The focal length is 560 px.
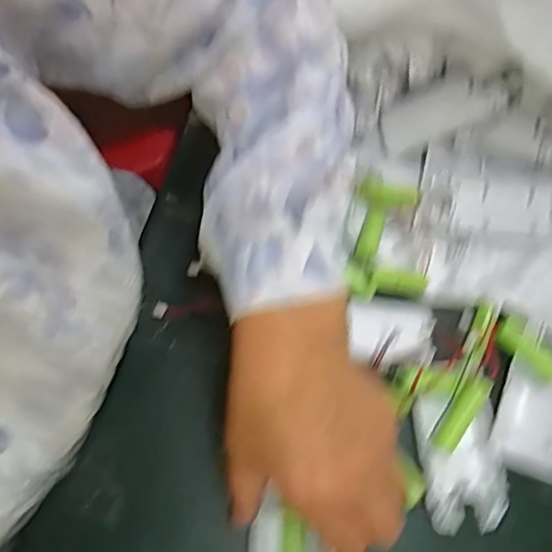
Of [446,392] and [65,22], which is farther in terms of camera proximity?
[446,392]

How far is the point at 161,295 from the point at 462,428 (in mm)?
219

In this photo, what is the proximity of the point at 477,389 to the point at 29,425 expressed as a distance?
26.3cm

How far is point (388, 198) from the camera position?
1.352ft

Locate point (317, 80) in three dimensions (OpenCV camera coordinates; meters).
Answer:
(0.022, -0.103, 0.296)

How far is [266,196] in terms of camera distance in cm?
28.8

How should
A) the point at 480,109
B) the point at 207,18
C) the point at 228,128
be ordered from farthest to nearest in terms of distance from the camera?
the point at 480,109 > the point at 228,128 > the point at 207,18

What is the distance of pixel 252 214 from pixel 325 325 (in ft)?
0.23

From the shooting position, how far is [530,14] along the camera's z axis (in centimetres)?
32.8

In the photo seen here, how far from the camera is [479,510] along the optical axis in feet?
1.12

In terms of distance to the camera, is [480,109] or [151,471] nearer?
[151,471]

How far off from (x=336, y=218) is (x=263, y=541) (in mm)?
196

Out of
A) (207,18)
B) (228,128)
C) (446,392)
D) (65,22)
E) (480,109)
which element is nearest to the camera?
(65,22)

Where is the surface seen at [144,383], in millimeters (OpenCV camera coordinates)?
(-89, 73, 382)

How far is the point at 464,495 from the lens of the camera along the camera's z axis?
34.6 cm

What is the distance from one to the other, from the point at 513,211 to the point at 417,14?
0.16m

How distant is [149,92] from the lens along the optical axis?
1.021ft

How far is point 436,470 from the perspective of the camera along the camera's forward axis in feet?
1.15

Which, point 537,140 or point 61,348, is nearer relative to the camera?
point 61,348

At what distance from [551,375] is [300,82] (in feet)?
0.81

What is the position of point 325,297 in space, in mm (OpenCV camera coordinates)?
(26, 11, 292)

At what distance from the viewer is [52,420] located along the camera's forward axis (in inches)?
10.73

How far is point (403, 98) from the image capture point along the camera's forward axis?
44.2 centimetres
